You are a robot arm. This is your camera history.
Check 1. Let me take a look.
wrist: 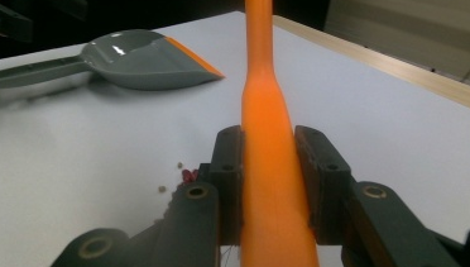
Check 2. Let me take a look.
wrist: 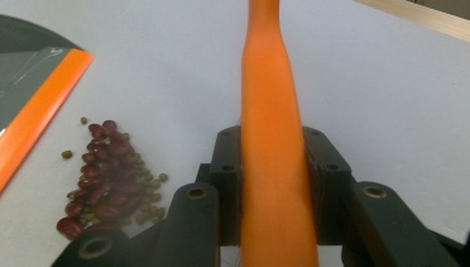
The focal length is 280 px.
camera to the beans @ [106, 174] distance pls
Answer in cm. About 15.5 cm.
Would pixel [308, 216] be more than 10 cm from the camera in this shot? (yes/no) No.
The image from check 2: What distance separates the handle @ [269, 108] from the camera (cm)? About 10.2 cm.
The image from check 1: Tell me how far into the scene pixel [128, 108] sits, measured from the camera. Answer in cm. About 31.3 cm.
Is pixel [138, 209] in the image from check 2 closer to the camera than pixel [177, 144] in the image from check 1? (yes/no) Yes.
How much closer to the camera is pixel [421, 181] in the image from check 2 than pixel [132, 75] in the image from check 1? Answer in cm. 14.7 cm.
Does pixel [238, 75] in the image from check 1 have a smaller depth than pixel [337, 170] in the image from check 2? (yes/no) No.
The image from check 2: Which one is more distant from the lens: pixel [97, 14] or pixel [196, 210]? Pixel [97, 14].
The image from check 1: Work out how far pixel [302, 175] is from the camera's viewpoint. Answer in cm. About 9.0 cm.
